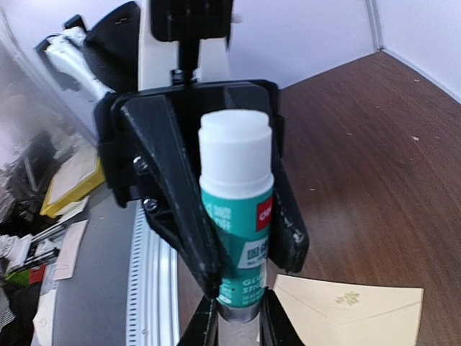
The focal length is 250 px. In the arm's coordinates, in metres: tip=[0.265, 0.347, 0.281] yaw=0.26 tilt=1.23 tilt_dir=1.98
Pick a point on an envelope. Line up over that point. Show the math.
Envelope: pixel (332, 313)
Spot straight below the gripper: (316, 339)
Error right in the image ~ 0.027 m
Error up in the image ~ 0.031 m
Image right, in the arm's axes = (cos(yaw), sin(yaw)) = (cos(0.26), sin(0.26)) = (0.966, 0.257)
Image up, in the arm's axes = (-sin(yaw), cos(yaw)) = (-0.257, 0.966)
Move = error right * image right + error up * image up = 0.027 * (0.966, 0.257) + 0.031 * (-0.257, 0.966) = (0.018, 0.037) m
New position = tip + move = (0.265, 0.347) + (0.018, 0.037) = (0.283, 0.384) m
Distance to move = sqrt(0.018**2 + 0.037**2) = 0.041 m
Lined up before moving (within 0.02 m)? 0.041 >= 0.02, so no
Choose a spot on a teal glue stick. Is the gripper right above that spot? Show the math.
Teal glue stick: pixel (234, 136)
Spot straight below the gripper: (316, 339)
Error right in the image ~ 0.028 m (as if seen from straight overhead; perspective puts the point's pixel left of the landing spot)
Error up in the image ~ 0.015 m
Image right, in the arm's axes = (cos(yaw), sin(yaw)) = (cos(0.26), sin(0.26)) = (0.966, 0.257)
Image up, in the arm's axes = (-sin(yaw), cos(yaw)) = (-0.257, 0.966)
Move = error right * image right + error up * image up = 0.028 * (0.966, 0.257) + 0.015 * (-0.257, 0.966) = (0.023, 0.022) m
New position = tip + move = (0.265, 0.347) + (0.023, 0.022) = (0.288, 0.369) m
Distance to move = sqrt(0.023**2 + 0.022**2) = 0.032 m
Lined up (within 0.02 m)? 0.032 >= 0.02, so no
